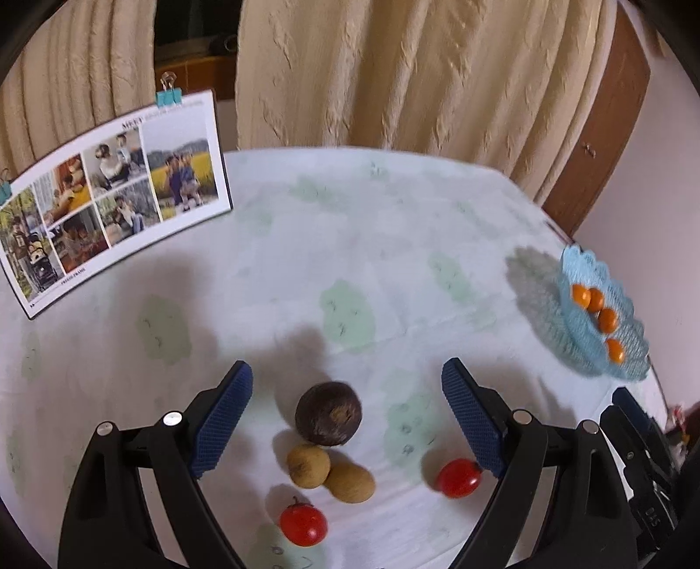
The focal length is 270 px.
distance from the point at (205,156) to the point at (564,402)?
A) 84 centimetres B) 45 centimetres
B) 45 centimetres

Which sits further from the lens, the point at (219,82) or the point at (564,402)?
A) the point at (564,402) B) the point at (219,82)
B) the point at (219,82)

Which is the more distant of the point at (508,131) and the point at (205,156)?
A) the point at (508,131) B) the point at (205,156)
A) the point at (508,131)

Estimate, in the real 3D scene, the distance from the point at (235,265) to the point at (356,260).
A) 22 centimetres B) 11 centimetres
B) 11 centimetres

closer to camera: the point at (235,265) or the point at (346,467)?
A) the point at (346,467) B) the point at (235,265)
A) the point at (346,467)

